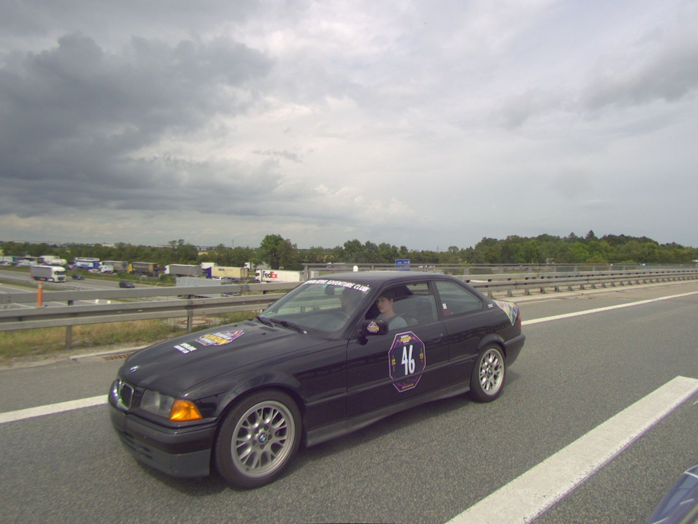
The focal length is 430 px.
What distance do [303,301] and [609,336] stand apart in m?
6.55

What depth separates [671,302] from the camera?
14950mm

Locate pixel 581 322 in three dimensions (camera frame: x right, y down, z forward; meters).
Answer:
(5.33, 1.34, 9.90)

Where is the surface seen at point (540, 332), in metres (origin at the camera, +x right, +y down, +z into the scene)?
(3.80, 1.33, 8.58)

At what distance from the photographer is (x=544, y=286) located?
1785 cm

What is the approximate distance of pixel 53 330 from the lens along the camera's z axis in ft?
27.0

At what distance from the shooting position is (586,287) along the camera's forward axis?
20.2m

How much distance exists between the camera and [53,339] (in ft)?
24.7

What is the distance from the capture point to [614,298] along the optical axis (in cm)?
1603

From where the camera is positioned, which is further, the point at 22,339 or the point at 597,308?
the point at 597,308

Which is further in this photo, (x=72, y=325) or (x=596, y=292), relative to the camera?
(x=596, y=292)

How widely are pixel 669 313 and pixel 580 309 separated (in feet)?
7.36

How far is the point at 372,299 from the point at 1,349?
600 cm

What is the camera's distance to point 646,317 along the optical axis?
1087 cm

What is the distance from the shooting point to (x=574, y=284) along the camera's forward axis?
71.3 ft

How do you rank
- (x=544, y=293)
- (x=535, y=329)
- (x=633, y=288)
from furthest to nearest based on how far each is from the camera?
(x=633, y=288) → (x=544, y=293) → (x=535, y=329)

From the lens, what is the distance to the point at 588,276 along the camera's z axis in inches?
784

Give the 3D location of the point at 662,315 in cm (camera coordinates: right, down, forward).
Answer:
(826, 134, 1141)

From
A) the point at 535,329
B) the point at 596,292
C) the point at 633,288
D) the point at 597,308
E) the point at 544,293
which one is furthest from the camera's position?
the point at 633,288

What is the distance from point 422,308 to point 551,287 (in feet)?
52.2

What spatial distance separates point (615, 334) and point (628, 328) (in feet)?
3.51

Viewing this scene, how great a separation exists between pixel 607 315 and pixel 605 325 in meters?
2.13

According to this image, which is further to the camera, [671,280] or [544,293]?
[671,280]
